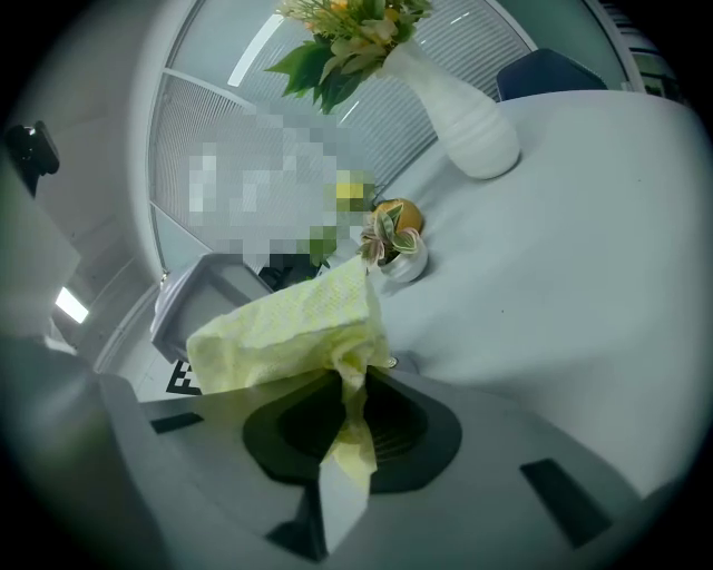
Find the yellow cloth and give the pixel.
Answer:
(293,324)

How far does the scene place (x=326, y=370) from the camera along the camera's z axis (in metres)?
0.093

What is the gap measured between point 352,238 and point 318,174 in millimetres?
546

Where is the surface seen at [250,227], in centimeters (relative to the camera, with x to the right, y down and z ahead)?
(-70.4, -38.3, 99.1)

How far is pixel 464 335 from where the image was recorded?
11.5 centimetres

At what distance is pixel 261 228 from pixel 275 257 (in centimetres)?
23.4

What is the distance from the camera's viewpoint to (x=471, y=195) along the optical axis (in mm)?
192

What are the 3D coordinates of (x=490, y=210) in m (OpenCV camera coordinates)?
(0.154, -0.084, 0.152)

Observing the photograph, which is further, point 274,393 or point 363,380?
point 363,380

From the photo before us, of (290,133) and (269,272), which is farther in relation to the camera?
(269,272)

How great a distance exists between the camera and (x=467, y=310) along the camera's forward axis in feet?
0.406

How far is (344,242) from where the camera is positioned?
401 millimetres

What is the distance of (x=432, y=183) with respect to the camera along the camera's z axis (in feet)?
1.064

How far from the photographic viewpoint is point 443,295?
153 millimetres

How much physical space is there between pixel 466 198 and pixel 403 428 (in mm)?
270

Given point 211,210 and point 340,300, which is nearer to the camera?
point 340,300

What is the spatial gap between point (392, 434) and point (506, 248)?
16.6 cm

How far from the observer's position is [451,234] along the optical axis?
7.47 inches
